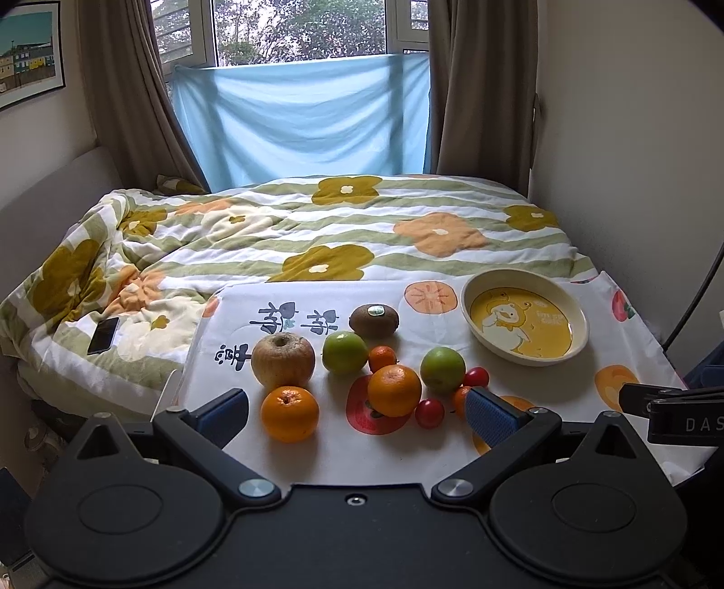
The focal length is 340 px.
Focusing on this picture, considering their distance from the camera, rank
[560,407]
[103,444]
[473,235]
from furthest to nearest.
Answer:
[473,235]
[560,407]
[103,444]

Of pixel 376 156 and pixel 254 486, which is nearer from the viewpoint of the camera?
pixel 254 486

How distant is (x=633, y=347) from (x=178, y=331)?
923 mm

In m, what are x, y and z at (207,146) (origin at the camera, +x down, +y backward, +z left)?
(-0.886, -1.497, 0.786)

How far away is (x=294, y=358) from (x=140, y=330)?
24.90 inches

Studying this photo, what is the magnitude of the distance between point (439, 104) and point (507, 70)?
39.1 centimetres

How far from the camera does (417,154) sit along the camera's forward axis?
1616 millimetres

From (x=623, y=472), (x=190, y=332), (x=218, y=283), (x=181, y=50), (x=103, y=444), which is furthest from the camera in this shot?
(x=181, y=50)

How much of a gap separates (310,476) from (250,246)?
0.867 m

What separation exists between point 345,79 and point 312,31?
0.314 m

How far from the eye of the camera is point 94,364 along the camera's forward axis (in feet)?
2.110

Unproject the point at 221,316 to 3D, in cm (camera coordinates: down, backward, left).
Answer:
(0.3, -49.4, 20.7)

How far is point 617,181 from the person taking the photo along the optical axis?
827 mm

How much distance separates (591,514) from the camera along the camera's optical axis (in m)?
0.044

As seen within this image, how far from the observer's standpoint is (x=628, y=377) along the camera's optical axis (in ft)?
1.187

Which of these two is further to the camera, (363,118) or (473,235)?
(363,118)

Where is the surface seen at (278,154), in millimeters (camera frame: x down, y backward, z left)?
(-821, -1566, 399)

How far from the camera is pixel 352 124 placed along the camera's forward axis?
1.497m

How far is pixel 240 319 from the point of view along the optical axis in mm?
488

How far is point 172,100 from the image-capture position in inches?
51.11

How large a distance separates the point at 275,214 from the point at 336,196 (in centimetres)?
25.3

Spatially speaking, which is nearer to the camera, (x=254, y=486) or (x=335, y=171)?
(x=254, y=486)

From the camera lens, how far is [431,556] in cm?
4.4
